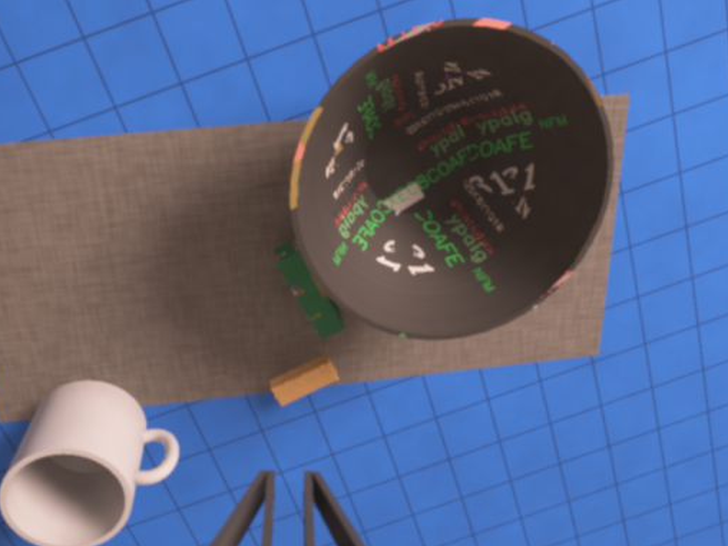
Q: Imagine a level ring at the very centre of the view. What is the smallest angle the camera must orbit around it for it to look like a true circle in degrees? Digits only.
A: 26
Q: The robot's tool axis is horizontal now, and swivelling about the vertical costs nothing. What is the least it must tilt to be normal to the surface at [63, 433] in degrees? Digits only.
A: 0
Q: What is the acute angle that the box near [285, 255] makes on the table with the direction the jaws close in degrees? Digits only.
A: 61
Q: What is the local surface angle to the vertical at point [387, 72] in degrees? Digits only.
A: 34
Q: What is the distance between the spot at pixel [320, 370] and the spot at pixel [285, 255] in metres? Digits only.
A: 0.110
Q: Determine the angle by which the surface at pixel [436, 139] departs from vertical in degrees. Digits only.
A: 90
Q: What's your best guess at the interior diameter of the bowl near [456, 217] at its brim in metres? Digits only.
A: 0.201
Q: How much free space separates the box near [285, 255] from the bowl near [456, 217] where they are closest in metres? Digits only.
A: 0.035
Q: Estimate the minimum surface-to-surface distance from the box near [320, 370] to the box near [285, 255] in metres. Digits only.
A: 0.028
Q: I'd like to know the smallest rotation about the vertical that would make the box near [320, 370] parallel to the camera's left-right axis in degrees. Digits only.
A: 24
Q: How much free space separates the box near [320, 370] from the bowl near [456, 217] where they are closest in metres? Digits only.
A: 0.099
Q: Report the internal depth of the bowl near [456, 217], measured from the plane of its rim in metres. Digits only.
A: 0.088
